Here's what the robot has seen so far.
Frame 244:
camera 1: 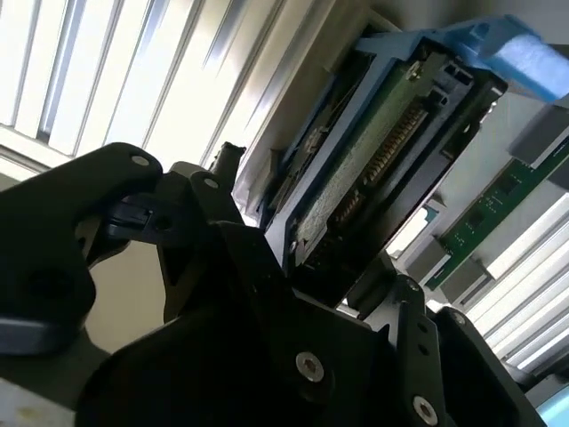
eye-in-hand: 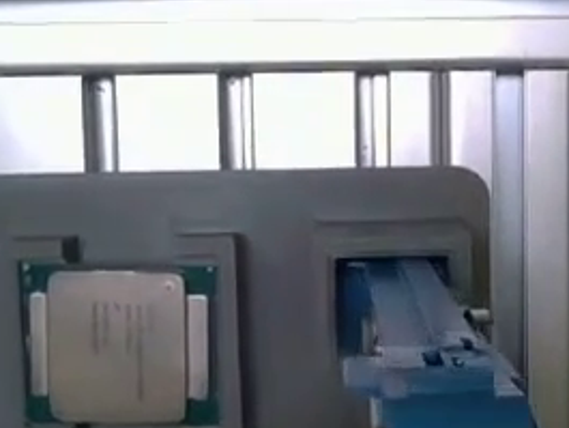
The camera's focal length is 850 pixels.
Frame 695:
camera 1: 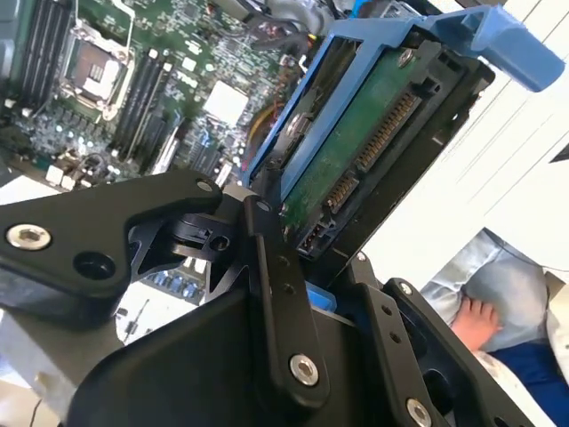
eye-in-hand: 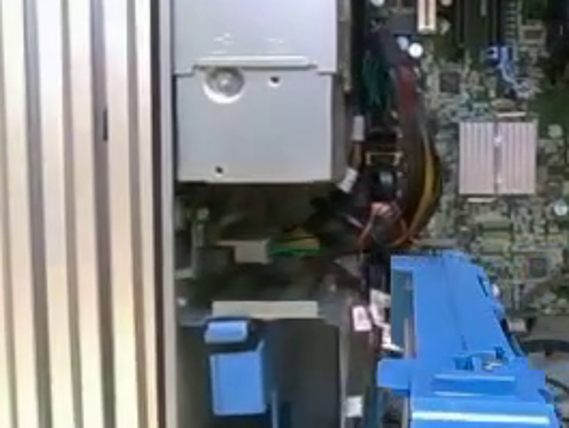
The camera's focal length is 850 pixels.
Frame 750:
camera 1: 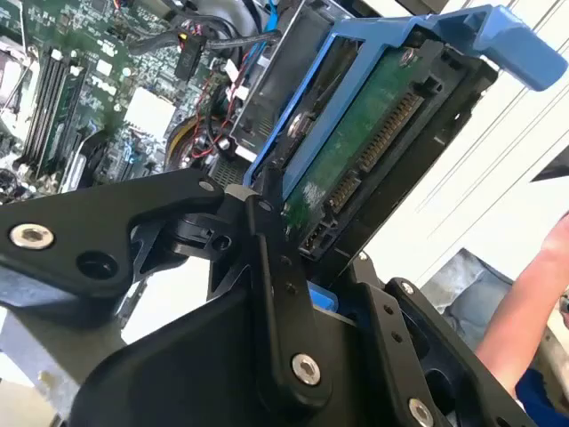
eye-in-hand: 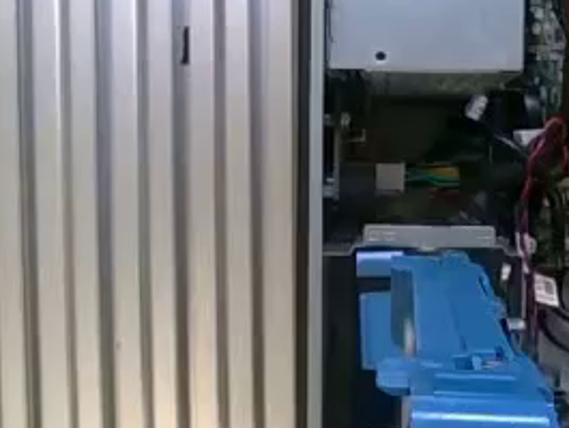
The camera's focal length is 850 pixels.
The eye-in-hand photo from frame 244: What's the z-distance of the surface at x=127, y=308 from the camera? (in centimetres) 23.8 centimetres.
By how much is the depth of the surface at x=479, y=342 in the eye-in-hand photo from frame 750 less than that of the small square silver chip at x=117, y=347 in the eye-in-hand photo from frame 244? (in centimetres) 9.0 centimetres.
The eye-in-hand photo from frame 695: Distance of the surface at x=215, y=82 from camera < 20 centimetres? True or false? False.
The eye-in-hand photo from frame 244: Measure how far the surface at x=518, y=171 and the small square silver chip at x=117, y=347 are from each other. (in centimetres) 12.5 centimetres.
